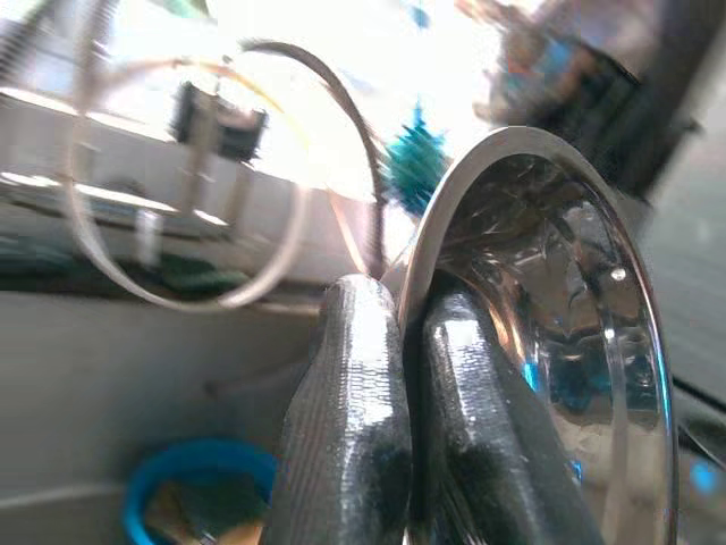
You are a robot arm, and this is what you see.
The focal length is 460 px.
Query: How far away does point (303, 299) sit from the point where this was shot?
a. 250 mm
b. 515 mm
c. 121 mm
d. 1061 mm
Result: b
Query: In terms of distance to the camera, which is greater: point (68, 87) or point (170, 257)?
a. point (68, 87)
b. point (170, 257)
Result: b
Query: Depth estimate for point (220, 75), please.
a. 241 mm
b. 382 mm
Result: b
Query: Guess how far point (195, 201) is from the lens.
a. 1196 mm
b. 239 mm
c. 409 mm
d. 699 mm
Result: c
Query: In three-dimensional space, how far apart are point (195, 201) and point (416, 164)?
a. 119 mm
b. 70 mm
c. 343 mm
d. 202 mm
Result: d
